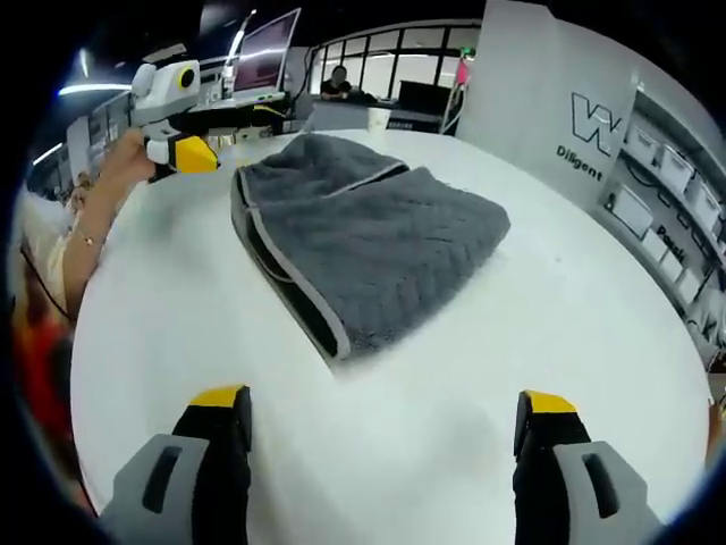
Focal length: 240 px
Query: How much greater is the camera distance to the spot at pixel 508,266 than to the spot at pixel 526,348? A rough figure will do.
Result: 0.08m
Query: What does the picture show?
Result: A fisheye view of a dark grey cloth on a white table, with gripper fingers in front, a person's arm and another device at the left, and an office-like room behind.
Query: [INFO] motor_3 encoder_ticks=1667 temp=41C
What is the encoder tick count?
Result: 1667 ticks
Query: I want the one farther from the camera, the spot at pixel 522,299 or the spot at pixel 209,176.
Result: The spot at pixel 209,176
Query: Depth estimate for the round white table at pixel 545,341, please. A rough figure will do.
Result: 0.17m
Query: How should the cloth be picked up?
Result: Pinch a folded edge firmly between the gripper's fingers and lift slowly so it doesn't slip or unfold.
